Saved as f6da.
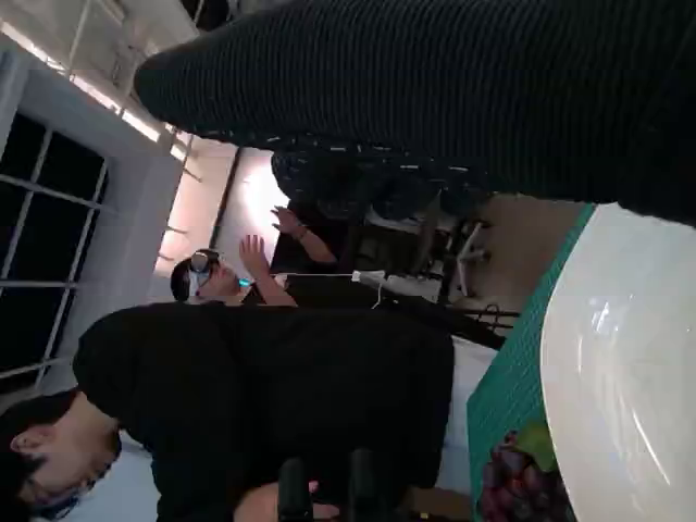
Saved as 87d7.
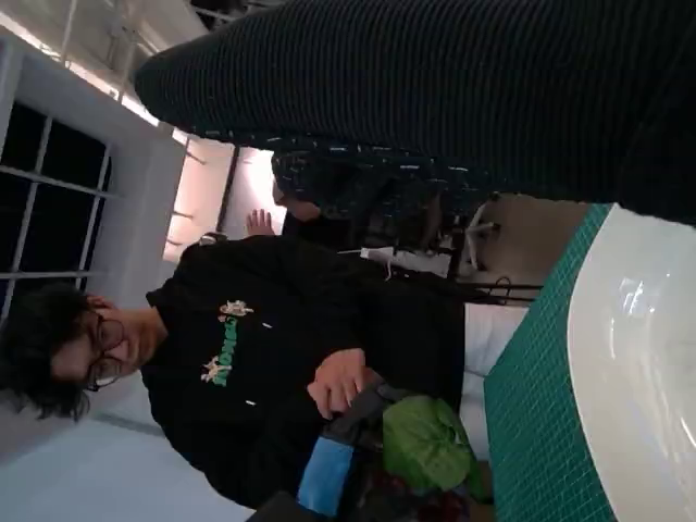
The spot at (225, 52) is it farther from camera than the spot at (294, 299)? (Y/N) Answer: N
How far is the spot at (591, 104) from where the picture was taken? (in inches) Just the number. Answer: 2.5
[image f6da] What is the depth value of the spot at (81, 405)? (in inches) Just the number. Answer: 26.7
